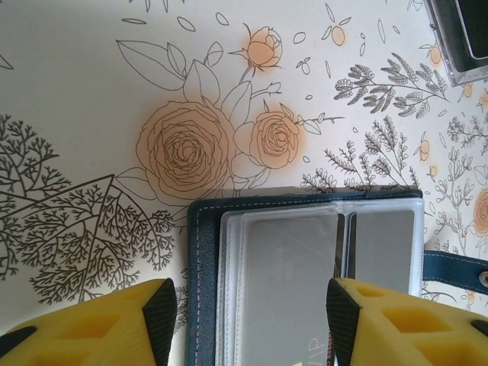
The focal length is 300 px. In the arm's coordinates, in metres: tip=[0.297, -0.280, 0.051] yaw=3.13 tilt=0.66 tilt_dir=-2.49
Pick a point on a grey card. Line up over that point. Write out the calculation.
Grey card: pixel (290, 255)
Going straight down, the gripper lands at: (218, 268)
Gap right in the picture ≈ 0.033 m
Gap up in the picture ≈ 0.000 m
Picture right, in the arm's axes = (cos(yaw), sin(yaw)) = (cos(3.13), sin(3.13)) = (-1.000, 0.012)
Picture up, in the arm's axes = (-sin(yaw), cos(yaw)) = (-0.012, -1.000)
Move = gap right * picture right + gap up * picture up = 0.033 * (-1.000, 0.012) + 0.000 * (-0.012, -1.000) = (-0.033, 0.000) m
New position = tip + move = (0.297, -0.280) + (-0.033, 0.000) = (0.264, -0.280) m
Length of the move = sqrt((-0.033)^2 + 0.000^2) = 0.033 m
Lined up already (within 0.02 m)? 0.033 >= 0.02, so no
